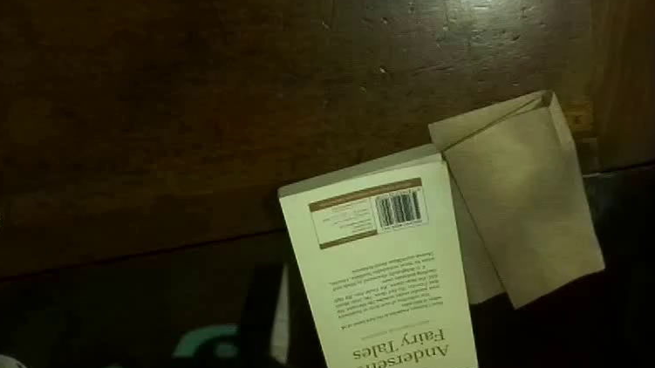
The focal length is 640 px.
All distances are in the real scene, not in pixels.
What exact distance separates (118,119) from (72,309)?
0.511 feet

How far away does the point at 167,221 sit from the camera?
0.490 meters

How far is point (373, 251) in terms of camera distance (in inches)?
19.53

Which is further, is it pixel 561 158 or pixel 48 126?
pixel 561 158

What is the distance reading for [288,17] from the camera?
0.456 m

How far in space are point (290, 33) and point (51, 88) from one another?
17.0 cm

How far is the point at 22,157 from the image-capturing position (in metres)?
0.463

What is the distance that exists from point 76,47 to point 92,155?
3.01 inches

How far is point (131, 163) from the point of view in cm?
47.4

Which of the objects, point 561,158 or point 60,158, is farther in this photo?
point 561,158

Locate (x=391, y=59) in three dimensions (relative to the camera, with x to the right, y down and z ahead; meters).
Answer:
(0.047, -0.092, 0.476)

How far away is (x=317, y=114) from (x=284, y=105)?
2.5 centimetres

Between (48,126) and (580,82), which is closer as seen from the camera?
(48,126)

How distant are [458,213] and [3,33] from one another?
0.356 metres

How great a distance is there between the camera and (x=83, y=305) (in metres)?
0.499

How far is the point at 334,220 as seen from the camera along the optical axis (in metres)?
0.482

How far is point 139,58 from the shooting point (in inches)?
17.78

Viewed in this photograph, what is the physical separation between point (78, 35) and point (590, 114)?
15.31 inches

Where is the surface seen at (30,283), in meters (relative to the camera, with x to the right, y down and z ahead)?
(-0.224, 0.076, 0.487)

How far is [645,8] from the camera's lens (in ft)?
1.609

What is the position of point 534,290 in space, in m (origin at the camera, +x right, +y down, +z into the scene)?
(0.182, 0.094, 0.555)
